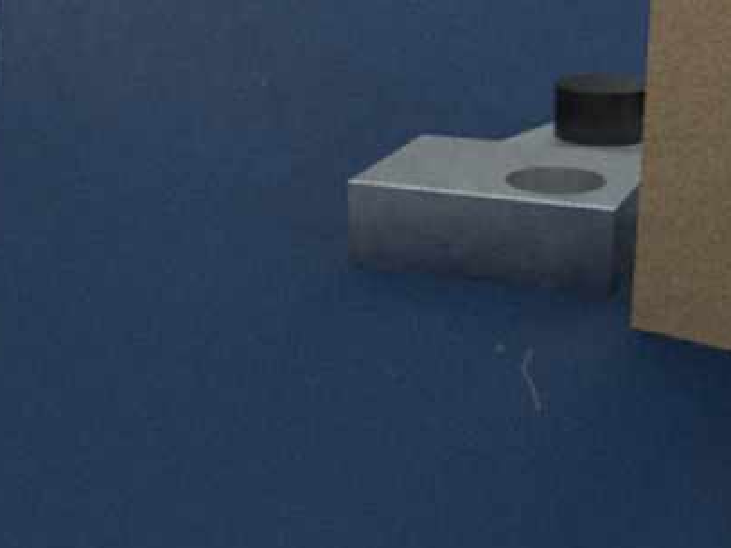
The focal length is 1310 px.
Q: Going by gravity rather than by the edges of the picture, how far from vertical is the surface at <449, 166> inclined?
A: Approximately 90 deg
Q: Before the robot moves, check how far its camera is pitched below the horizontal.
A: Approximately 20 deg
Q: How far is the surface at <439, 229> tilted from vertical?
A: Approximately 0 deg
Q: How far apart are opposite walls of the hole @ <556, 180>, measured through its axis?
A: Approximately 3.1 cm
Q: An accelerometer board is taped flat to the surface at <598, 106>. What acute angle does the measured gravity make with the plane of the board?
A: Approximately 0 deg
